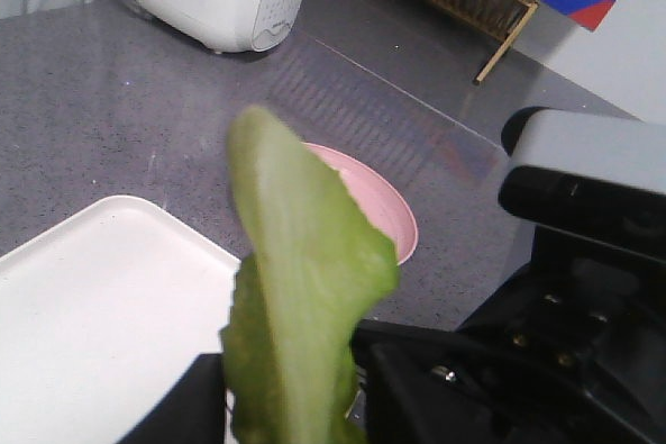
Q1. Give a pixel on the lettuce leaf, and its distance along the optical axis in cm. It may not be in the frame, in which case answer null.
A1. <294, 315>, 10.2 centimeters

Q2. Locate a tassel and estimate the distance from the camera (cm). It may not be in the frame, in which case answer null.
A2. null

